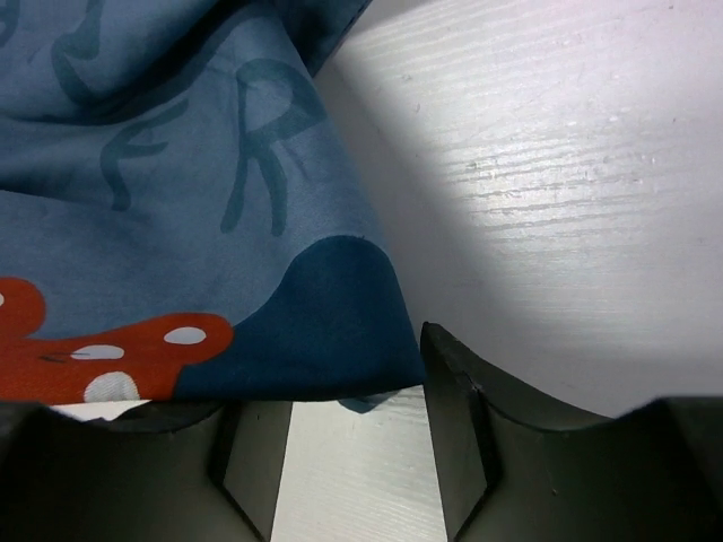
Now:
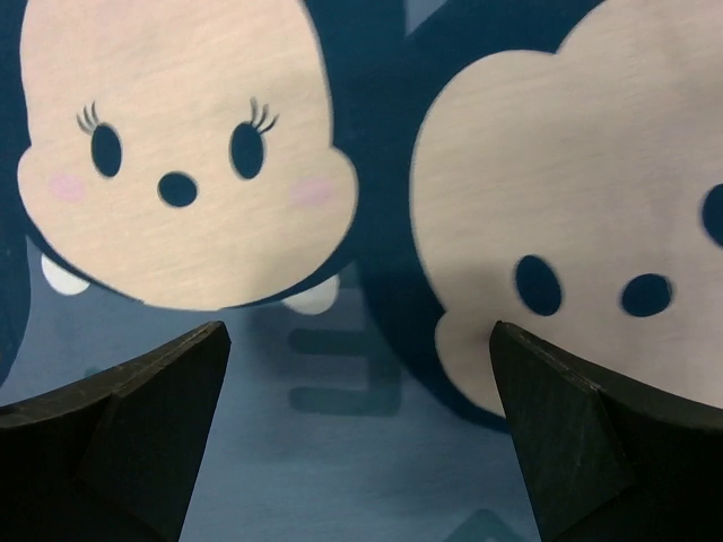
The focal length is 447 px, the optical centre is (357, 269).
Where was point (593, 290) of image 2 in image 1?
out of view
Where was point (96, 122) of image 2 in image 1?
out of view
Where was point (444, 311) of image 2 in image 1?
out of view
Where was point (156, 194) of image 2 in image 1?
out of view
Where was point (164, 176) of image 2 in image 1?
out of view
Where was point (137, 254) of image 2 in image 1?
out of view
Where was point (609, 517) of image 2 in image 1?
on the gripper
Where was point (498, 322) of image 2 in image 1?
on the gripper
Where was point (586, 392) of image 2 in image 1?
on the gripper
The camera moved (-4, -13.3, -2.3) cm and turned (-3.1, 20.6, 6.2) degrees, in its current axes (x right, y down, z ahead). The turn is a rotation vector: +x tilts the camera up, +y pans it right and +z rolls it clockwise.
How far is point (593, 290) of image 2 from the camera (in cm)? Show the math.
Same point in image 1: out of view, so can't triangulate
Estimated depth ≈ 13.9 cm
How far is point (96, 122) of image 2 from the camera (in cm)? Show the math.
Same point in image 1: out of view, so can't triangulate
Estimated depth ≈ 16.4 cm
